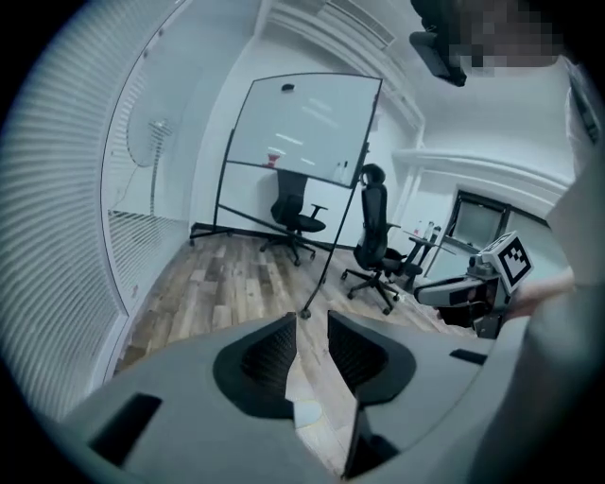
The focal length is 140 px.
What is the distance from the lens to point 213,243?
1.327 meters

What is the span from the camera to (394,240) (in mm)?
2429

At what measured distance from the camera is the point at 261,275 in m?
1.107

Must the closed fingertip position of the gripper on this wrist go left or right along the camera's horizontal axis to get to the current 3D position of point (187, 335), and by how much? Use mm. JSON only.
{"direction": "left", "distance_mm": 555}

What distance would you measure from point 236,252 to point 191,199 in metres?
0.717

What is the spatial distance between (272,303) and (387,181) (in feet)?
8.976

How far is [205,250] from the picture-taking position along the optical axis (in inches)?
45.34

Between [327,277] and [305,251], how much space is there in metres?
0.543

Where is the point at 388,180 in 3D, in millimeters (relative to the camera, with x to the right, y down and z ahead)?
(1535, -1148, 2336)

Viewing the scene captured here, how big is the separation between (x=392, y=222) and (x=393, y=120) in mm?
1942

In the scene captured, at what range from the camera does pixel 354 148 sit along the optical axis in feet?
2.586

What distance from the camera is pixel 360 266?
116.0 centimetres

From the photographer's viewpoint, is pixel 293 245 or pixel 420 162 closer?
pixel 293 245

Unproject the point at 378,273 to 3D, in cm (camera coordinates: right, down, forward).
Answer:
(65.5, 29.2, 119.0)

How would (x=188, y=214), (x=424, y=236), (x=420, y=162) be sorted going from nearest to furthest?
(x=188, y=214), (x=424, y=236), (x=420, y=162)

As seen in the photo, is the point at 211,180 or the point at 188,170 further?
the point at 211,180

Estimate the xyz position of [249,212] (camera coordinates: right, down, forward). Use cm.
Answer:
(-69.5, -35.8, 166.2)

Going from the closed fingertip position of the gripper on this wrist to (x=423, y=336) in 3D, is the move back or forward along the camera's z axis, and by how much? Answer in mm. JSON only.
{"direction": "back", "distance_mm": 58}

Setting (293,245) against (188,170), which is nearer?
(188,170)

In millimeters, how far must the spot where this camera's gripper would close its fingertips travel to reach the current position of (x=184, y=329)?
790

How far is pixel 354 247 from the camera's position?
262.1cm

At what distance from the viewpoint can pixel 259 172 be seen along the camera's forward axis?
1519 mm

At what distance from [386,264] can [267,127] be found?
4.758 feet

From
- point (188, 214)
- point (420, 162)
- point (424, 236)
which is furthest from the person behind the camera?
point (420, 162)

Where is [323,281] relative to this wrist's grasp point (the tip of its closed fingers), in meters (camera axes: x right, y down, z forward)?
(0.155, 0.311, 1.158)

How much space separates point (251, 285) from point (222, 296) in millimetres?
221

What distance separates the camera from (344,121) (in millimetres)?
767
